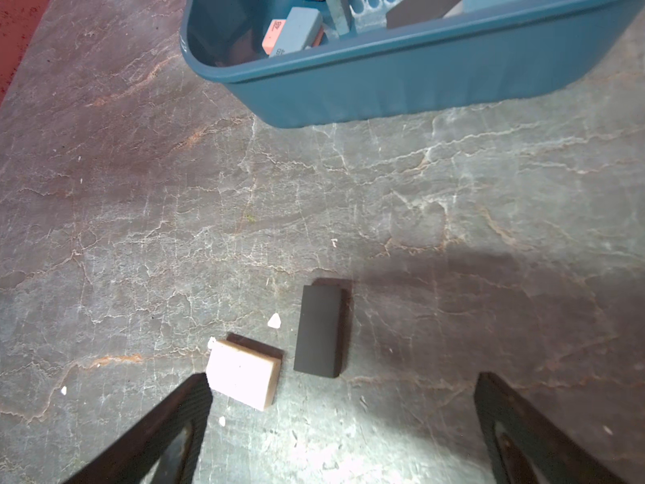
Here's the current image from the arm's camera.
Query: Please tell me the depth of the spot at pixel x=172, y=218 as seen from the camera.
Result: Looks like 23.0 centimeters.
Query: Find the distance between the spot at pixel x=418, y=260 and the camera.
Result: 14.8 centimeters, roughly.
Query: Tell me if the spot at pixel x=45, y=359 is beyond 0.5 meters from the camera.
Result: no
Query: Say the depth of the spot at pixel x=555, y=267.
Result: Maybe 12.3 centimeters.
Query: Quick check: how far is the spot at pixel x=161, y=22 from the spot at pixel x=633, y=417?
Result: ~47.2 centimeters
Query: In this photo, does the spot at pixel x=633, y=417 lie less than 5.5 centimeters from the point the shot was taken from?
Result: no
